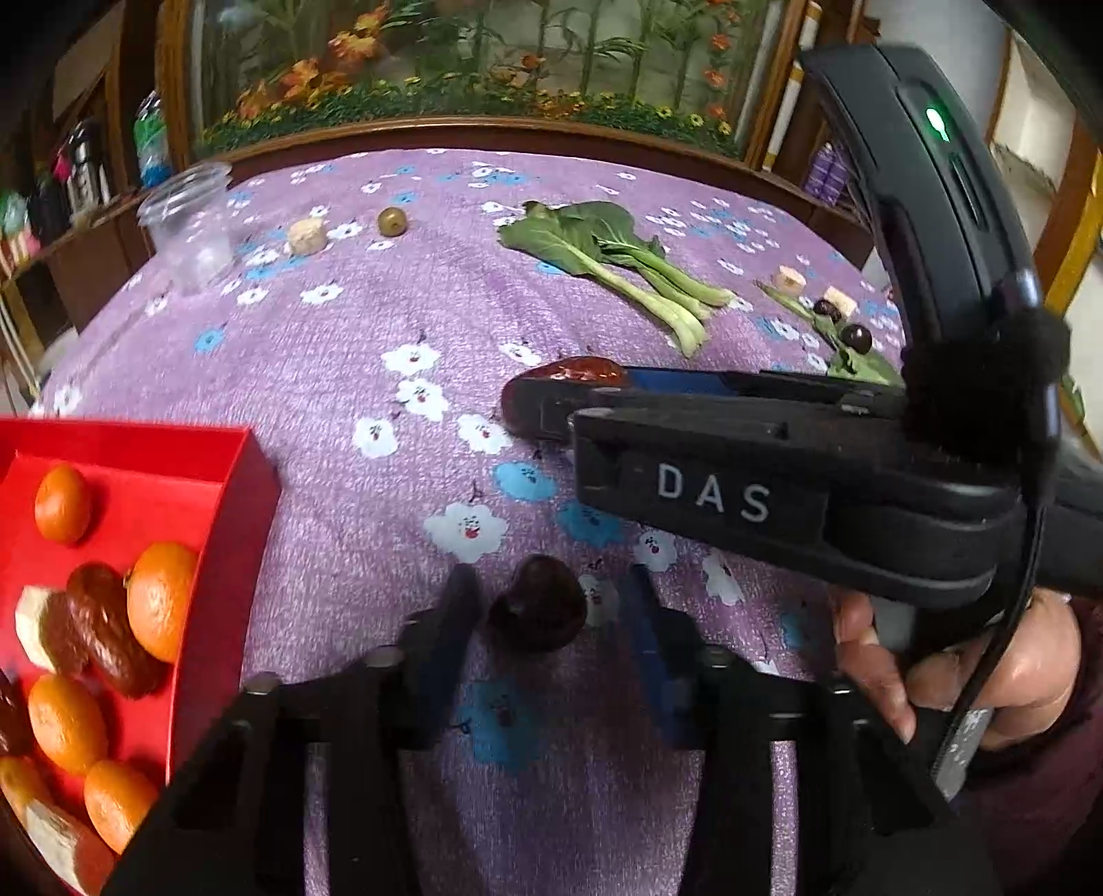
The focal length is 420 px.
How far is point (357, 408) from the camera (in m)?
0.163
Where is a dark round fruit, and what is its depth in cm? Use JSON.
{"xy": [542, 611], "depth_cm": 10.6}
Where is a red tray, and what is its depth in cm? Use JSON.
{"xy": [205, 489], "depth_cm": 12.4}
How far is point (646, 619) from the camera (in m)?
0.090
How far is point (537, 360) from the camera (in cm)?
19.6
